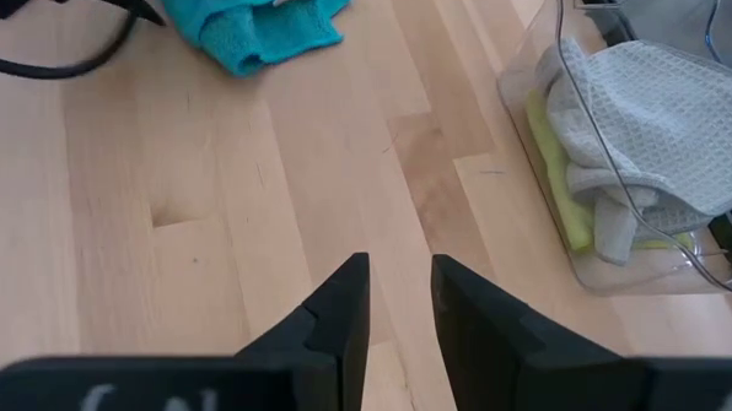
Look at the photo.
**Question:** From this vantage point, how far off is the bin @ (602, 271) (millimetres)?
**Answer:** 327

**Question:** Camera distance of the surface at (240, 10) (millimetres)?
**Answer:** 304

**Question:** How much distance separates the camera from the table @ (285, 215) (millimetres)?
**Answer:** 298

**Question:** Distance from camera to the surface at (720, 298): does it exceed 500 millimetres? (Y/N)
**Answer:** N.

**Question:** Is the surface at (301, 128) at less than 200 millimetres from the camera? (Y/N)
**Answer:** N.

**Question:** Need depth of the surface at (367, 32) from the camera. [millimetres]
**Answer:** 372

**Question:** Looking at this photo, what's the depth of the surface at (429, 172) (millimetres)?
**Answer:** 336

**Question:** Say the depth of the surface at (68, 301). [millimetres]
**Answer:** 250

